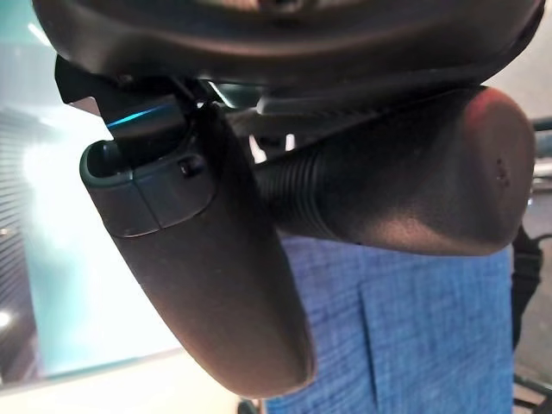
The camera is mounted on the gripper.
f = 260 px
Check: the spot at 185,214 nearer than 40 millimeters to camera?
No.
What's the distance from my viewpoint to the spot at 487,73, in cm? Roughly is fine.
5
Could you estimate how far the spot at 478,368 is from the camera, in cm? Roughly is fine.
31
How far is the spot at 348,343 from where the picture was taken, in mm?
229
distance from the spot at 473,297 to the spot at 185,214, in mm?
382
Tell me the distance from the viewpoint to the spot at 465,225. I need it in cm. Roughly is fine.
5
